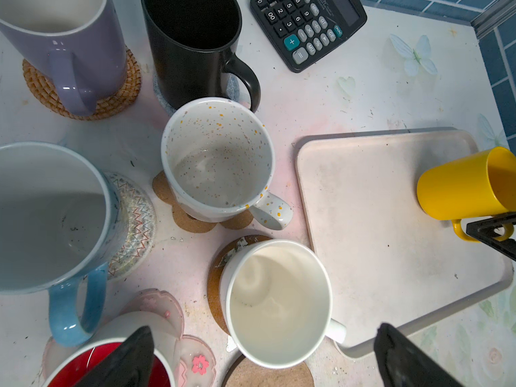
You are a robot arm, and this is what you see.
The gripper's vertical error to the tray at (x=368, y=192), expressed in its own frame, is 5.6 cm down.
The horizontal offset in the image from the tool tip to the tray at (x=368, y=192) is 16.4 cm right.
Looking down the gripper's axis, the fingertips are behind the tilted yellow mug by 21.2 cm.
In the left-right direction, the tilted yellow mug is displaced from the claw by 27.2 cm right.
